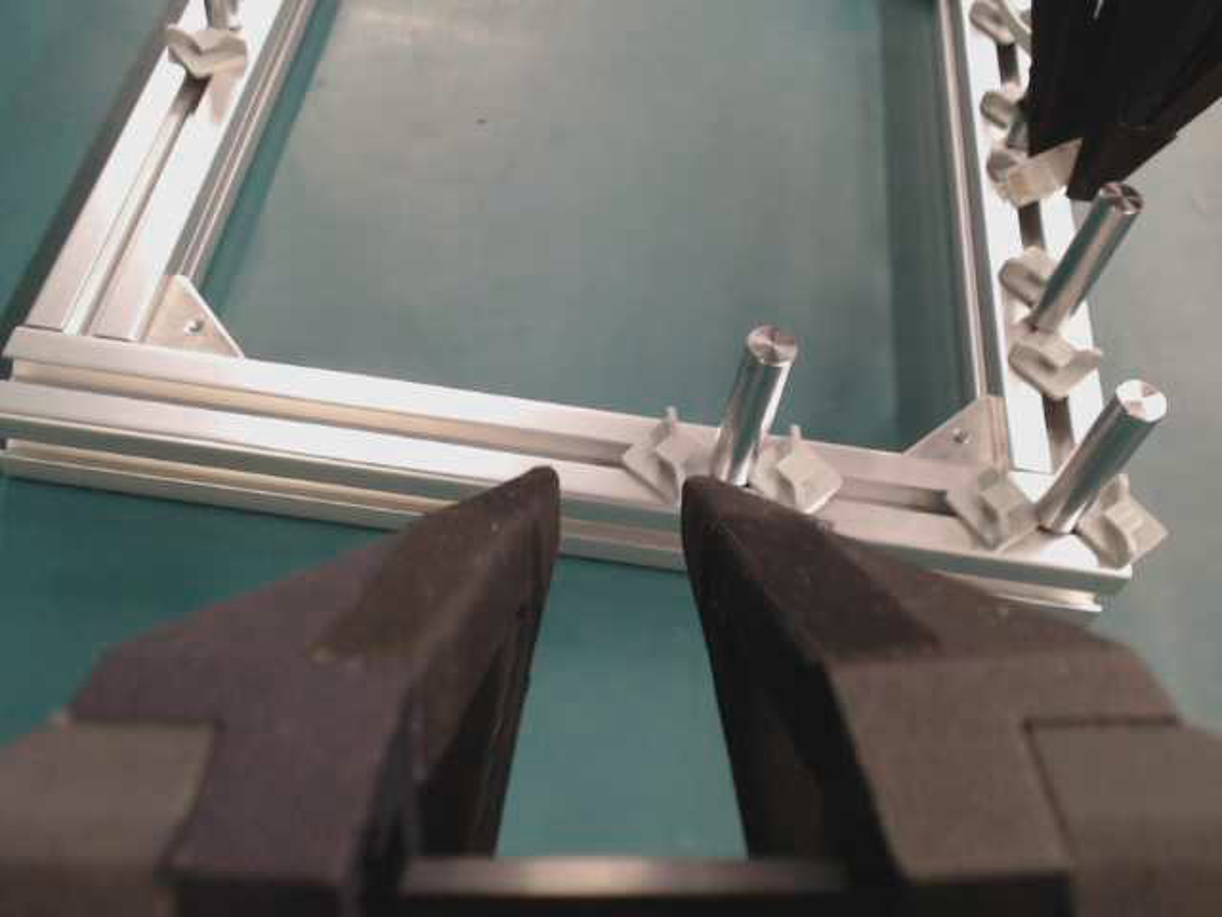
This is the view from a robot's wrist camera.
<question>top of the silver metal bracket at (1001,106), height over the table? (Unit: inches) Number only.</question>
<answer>1.5</answer>
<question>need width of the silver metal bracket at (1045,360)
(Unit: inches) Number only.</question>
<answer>0.9</answer>
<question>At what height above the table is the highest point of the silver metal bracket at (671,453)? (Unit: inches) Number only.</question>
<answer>1.2</answer>
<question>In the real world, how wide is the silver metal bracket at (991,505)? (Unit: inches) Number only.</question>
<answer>0.8</answer>
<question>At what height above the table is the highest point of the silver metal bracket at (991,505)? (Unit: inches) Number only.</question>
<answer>1.2</answer>
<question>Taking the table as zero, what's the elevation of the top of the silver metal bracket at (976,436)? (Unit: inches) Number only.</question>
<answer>0.9</answer>
